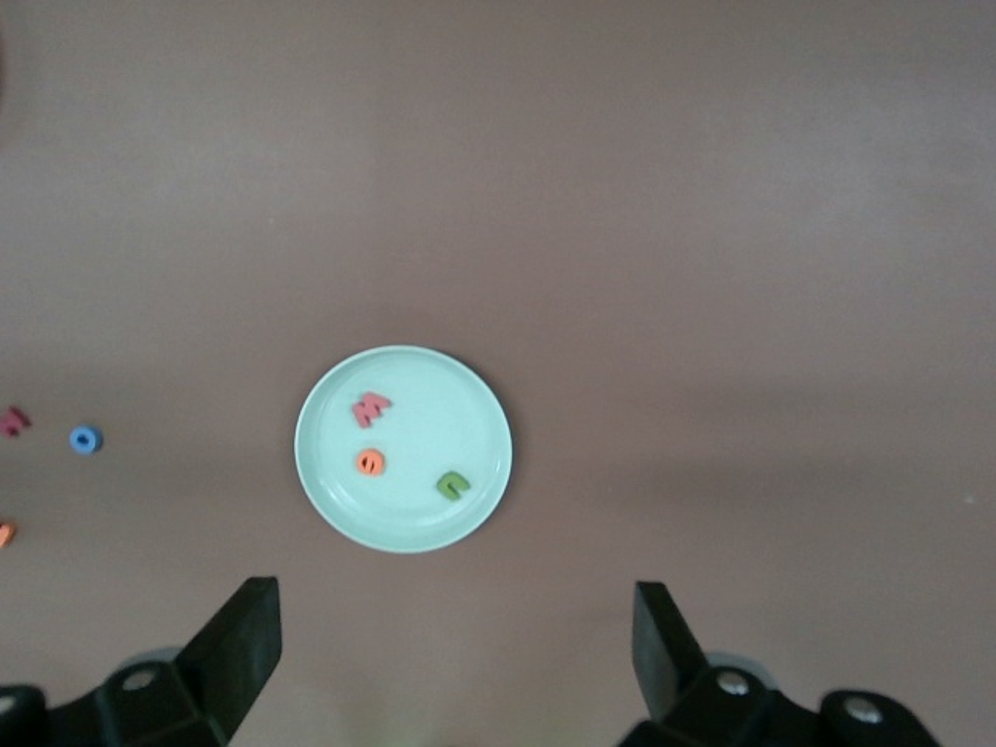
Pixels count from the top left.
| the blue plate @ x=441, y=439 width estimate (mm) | 199 |
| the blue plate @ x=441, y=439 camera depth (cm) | 57 |
